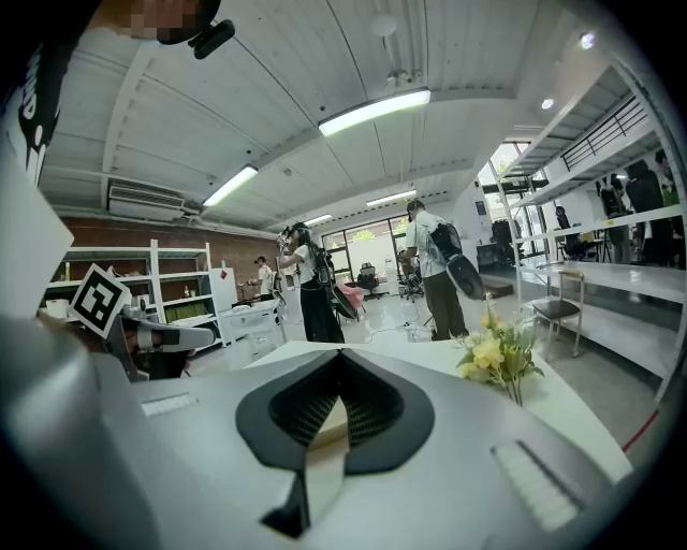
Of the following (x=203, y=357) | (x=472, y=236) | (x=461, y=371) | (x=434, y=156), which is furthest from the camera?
(x=472, y=236)

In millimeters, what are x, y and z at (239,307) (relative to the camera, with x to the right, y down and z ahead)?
(-1110, 399, 1606)

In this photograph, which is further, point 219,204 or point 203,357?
point 219,204

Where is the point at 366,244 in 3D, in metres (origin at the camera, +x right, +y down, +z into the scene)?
(0.722, -0.756, 4.419)

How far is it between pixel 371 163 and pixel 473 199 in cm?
330.9

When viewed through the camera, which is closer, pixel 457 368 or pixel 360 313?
pixel 457 368

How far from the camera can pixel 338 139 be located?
1901mm

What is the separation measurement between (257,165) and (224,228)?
1892mm

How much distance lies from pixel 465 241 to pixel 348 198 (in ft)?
10.478

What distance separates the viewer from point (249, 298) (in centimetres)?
375.9

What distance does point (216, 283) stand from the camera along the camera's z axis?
2593 mm

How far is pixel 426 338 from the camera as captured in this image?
1728 mm

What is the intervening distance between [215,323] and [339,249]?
3.474 metres

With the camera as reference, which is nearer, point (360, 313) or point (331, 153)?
point (331, 153)

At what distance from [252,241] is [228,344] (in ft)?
9.028

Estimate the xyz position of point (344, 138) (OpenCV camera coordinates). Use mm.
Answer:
(50, -1874, 1899)

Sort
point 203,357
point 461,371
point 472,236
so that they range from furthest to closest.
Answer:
1. point 472,236
2. point 203,357
3. point 461,371

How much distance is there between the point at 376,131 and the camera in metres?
1.829

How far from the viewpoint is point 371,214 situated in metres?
4.351

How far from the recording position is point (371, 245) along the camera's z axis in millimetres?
4381

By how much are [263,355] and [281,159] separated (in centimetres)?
269.9

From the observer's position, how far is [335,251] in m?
4.607

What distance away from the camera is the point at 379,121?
1.650 m
